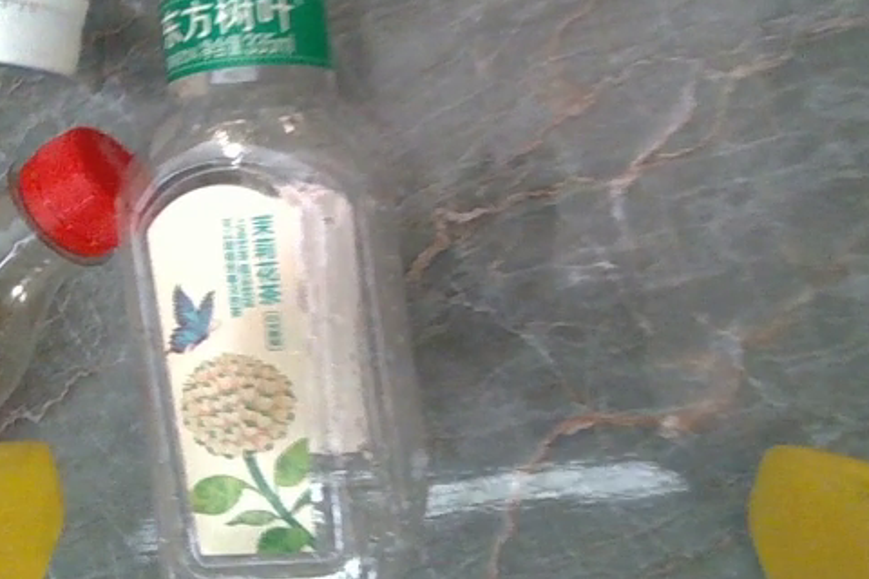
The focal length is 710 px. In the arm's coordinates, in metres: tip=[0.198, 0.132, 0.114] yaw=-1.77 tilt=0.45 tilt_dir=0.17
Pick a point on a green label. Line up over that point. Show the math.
Green label: pixel (225, 26)
Going straight down, the gripper lands at: (471, 326)
Offset right in the picture ≈ -0.049 m
Offset up in the picture ≈ 0.074 m
Picture right, in the arm's axes = (cos(yaw), sin(yaw)) = (cos(-1.77), sin(-1.77)) = (-0.198, -0.980)
Picture up, in the arm's axes = (-sin(yaw), cos(yaw)) = (0.980, -0.198)
Move = offset right × picture right + offset up × picture up = -0.049 × (-0.198, -0.980) + 0.074 × (0.980, -0.198) = (0.082, 0.033) m
Target = tip + move = (0.198, 0.132) + (0.082, 0.033) = (0.280, 0.165) m
Length of the move = √(0.082² + 0.033²) = 0.088 m
Lined up before the move (within 0.02 m)? 0.088 ≥ 0.02, so no
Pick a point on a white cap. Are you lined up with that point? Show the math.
White cap: pixel (8, 18)
Going straight down, the gripper lands at: (471, 326)
Offset right in the picture ≈ -0.103 m
Offset up in the picture ≈ 0.078 m
Picture right, in the arm's axes = (cos(yaw), sin(yaw)) = (cos(-1.77), sin(-1.77)) = (-0.198, -0.980)
Picture up, in the arm's axes = (-sin(yaw), cos(yaw)) = (0.980, -0.198)
Move = offset right × picture right + offset up × picture up = -0.103 × (-0.198, -0.980) + 0.078 × (0.980, -0.198) = (0.097, 0.085) m
Target = tip + move = (0.198, 0.132) + (0.097, 0.085) = (0.295, 0.217) m
Length of the move = √(0.097² + 0.085²) = 0.129 m
Lined up (within 0.02 m)? 0.129 ≥ 0.02, so no
